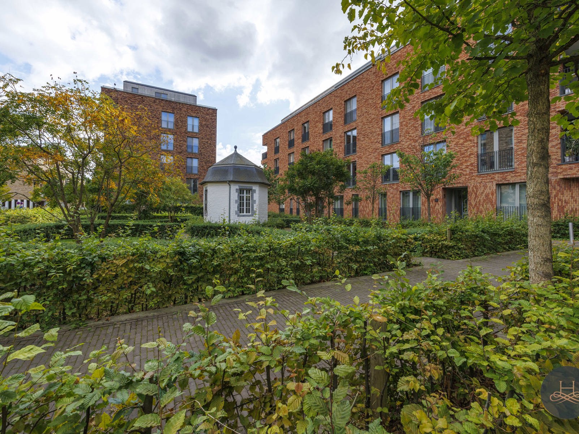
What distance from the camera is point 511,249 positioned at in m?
11.1

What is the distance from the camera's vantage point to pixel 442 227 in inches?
393

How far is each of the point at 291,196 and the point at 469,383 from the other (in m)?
22.8

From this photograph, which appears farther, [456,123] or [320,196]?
[320,196]

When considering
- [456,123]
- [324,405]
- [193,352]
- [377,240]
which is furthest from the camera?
[377,240]

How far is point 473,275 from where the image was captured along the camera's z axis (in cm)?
244

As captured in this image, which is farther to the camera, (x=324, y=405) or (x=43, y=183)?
(x=43, y=183)

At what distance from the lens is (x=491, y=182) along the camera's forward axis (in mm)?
16400

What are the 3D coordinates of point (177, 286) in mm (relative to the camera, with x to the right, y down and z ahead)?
(-2100, 1303, 5024)

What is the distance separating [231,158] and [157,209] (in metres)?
8.47

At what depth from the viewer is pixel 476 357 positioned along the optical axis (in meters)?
1.39

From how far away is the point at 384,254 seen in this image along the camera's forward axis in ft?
25.1

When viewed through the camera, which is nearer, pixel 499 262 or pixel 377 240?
pixel 377 240

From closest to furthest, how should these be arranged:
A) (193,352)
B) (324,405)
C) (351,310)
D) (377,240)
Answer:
1. (324,405)
2. (193,352)
3. (351,310)
4. (377,240)

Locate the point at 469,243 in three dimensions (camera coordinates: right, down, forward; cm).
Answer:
(651, 98, 992)

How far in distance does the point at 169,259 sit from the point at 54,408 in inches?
155

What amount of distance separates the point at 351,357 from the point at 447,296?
100 centimetres

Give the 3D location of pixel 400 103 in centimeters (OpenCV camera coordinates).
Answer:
(165, -168, 407)

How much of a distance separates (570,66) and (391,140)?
1908 cm

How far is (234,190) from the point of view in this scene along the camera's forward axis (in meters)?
21.2

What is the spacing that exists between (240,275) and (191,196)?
2186 centimetres

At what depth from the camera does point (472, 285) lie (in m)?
2.35

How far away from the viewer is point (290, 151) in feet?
112
